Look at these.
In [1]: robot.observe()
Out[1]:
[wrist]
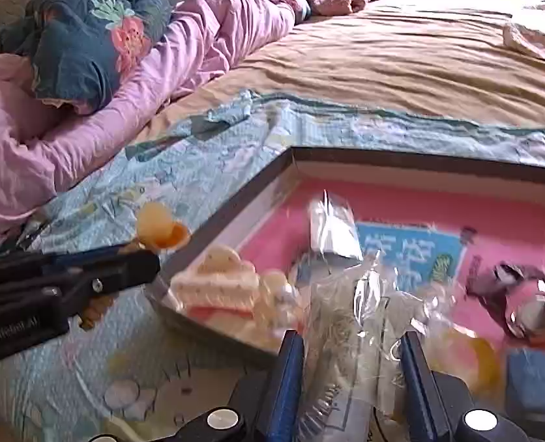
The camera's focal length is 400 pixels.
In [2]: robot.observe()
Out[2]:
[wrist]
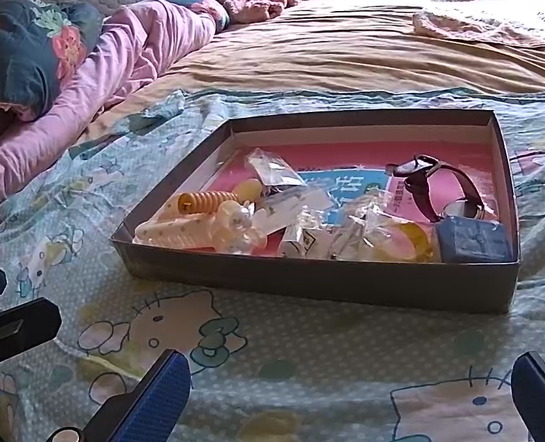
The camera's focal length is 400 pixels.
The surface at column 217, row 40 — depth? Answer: 134.7 centimetres.
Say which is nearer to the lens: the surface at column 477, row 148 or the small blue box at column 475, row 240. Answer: the small blue box at column 475, row 240
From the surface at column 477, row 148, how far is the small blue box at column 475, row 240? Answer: Just about 19.0 centimetres.
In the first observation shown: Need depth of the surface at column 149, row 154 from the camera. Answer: The depth is 64.3 centimetres.
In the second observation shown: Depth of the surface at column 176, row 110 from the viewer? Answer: About 68.9 centimetres from the camera.
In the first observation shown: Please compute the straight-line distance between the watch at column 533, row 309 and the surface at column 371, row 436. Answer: Somewhere around 17.7 centimetres.
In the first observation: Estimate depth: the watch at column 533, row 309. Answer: Estimated at 20.7 centimetres.
